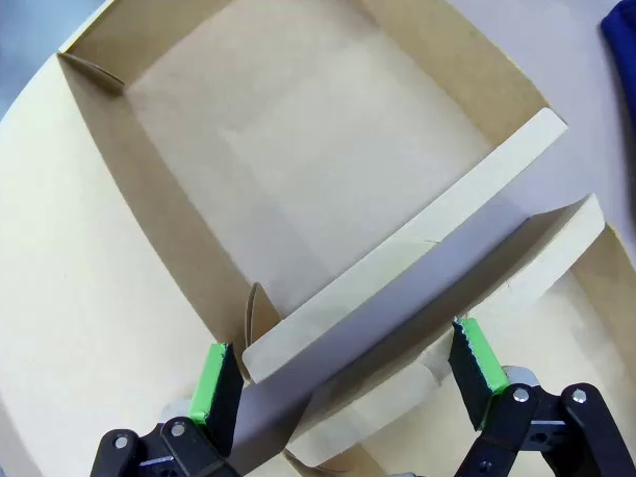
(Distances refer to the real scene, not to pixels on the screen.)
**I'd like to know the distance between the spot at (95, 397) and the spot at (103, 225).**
About 9.1cm, straight-line.

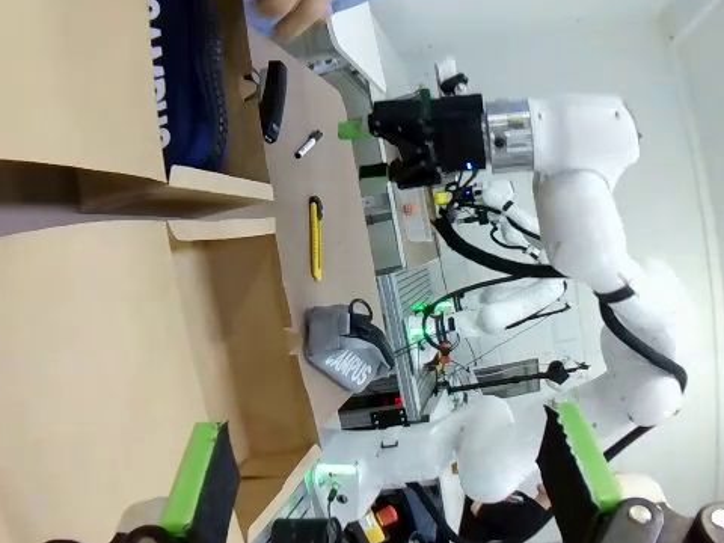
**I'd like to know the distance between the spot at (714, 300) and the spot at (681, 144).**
About 104.6cm, straight-line.

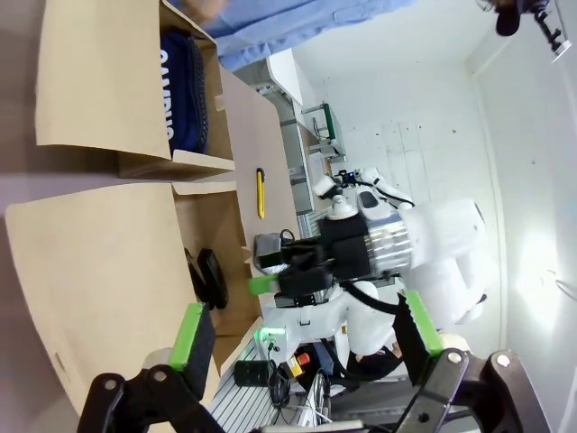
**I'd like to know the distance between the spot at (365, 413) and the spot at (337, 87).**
About 372.0cm, straight-line.

